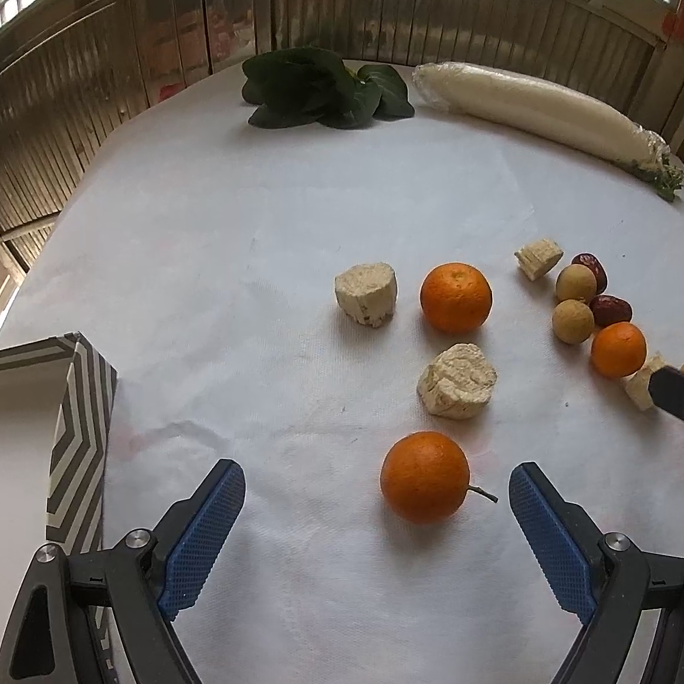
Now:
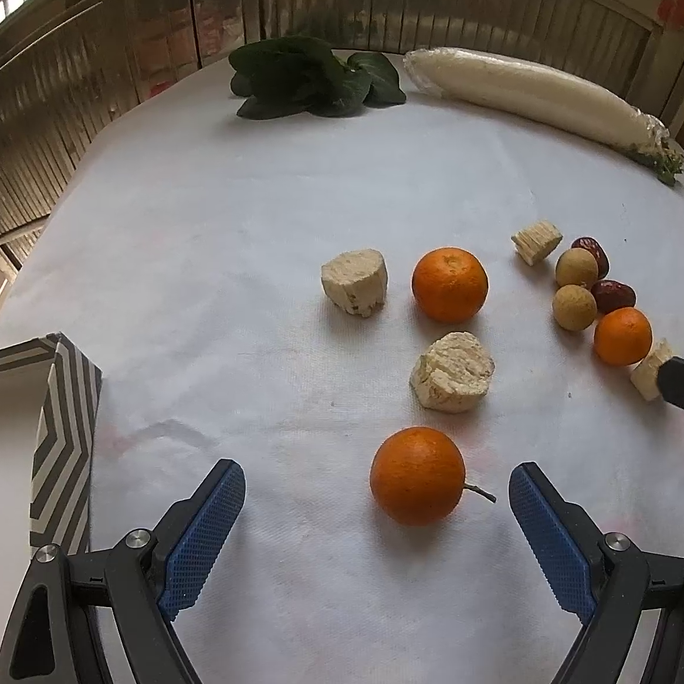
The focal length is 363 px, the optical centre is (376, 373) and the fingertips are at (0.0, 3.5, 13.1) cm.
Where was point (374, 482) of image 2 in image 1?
[384, 482]
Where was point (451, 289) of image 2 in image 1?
[458, 303]
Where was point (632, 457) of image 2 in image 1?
[625, 463]
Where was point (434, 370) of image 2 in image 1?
[441, 379]
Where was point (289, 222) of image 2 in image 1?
[300, 233]
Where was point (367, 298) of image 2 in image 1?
[378, 309]
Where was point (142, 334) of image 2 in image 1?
[154, 337]
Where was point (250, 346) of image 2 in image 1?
[262, 352]
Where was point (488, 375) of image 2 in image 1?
[491, 384]
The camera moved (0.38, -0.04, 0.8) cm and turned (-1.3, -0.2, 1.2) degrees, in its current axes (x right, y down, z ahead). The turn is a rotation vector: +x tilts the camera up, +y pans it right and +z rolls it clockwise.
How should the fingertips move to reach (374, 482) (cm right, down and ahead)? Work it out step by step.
Match in image 1: (384, 482)
Lens distortion: too large to triangulate
Depth by eye ≈ 11.0 cm
Right of the camera = (x - centre x) × depth / focal length = (374 - 376) × 11.0 / 363 = -0.1 cm
Down from the camera = (y - centre y) × depth / focal length = (482 - 373) × 11.0 / 363 = 3.3 cm
Offset = (right, down, depth) - fingertips = (-0.1, 3.3, 11.0) - (0.0, 3.5, 13.1) = (-0.1, -0.2, -2.1) cm
Between the fingers? yes
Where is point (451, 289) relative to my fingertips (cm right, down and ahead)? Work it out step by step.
Match in image 1: (458, 303)
Lens distortion: small
With the camera's turn undone = (458, 303) rotated by (1.3, 0.2, -1.2) degrees = (458, 293)
Disparity in x = 458 - 451 = 7 px, too small to triangulate
Depth by eye ≈ 14.3 cm
Right of the camera ≈ 3.1 cm
Down from the camera ≈ -3.4 cm
Offset = (right, down, depth) - fingertips = (3.1, -3.4, 14.3) - (0.0, 3.5, 13.1) = (3.1, -6.9, 1.2) cm
Between the fingers? no
